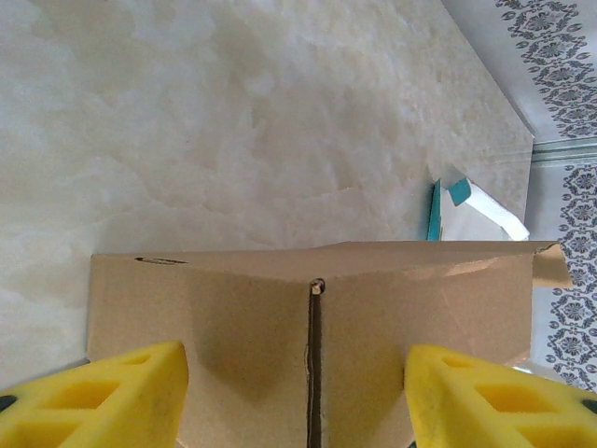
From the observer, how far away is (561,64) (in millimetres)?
506

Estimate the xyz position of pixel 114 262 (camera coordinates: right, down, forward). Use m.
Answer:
(-0.078, 0.016, 0.160)

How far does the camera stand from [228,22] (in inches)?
8.96

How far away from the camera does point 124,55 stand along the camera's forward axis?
0.613 feet

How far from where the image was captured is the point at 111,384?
0.232 ft

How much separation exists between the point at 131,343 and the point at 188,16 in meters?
0.181

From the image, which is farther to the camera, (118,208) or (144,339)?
(118,208)

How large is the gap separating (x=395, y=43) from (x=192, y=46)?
0.225 m

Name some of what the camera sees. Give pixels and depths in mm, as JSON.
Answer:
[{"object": "raised box wall", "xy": [233, 317], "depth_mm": 95}]

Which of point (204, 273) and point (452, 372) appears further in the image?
point (204, 273)

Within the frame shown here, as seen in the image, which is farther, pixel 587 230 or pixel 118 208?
pixel 587 230

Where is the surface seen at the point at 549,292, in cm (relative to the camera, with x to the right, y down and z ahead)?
(46.9, 11.9, 66.1)

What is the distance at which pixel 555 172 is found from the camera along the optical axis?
2.317 ft

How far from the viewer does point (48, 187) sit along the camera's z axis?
16.7cm

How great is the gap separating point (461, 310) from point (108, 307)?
0.469ft

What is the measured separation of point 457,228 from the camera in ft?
1.503

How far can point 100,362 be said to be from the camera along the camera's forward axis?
77 millimetres

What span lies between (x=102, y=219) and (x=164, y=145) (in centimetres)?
5.2
